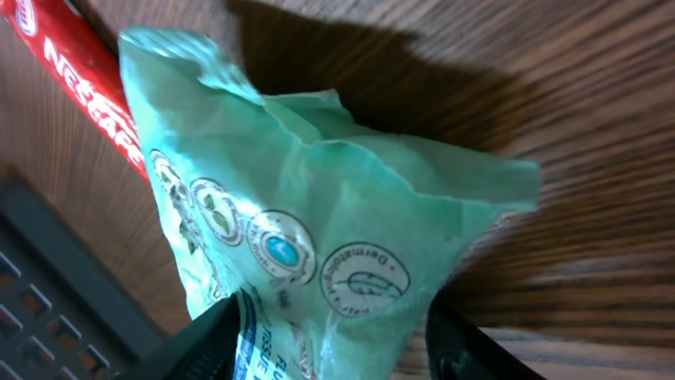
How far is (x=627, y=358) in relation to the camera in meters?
0.07

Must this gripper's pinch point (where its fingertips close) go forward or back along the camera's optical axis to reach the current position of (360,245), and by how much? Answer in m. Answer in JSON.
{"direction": "back", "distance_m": 0.031}

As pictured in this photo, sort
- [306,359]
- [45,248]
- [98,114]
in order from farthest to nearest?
[45,248] → [98,114] → [306,359]

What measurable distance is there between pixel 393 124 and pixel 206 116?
0.128ft

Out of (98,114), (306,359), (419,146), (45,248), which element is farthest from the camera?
(45,248)

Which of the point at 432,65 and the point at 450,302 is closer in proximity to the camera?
the point at 432,65

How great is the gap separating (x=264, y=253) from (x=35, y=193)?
35.0cm

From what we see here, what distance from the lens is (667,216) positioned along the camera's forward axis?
5.4 centimetres

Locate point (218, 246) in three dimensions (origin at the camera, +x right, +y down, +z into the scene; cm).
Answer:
(-2.7, 1.3, 8.0)

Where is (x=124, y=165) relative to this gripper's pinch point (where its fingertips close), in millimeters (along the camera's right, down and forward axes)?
(-100, -46, 68)

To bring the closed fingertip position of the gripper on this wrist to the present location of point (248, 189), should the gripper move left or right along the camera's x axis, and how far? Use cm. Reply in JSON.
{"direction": "left", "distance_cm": 1.7}

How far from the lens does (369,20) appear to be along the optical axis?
63 mm

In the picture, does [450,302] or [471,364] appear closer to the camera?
[471,364]

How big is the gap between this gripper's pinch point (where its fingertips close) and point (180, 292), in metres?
0.17

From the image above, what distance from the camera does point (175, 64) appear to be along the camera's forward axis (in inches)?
2.78

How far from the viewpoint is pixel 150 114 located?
73 millimetres

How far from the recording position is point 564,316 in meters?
0.07

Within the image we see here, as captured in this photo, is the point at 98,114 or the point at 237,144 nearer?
the point at 237,144

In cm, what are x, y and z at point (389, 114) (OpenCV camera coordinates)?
(1.2, -1.6, 7.2)

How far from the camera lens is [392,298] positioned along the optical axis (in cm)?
6.7

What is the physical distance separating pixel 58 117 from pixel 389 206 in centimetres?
19.7

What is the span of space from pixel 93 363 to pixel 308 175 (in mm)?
353

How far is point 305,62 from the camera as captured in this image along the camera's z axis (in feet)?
0.25

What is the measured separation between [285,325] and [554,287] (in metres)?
0.06

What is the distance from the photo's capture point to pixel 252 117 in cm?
6.9

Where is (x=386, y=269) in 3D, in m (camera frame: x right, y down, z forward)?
(0.010, 0.015, 0.064)
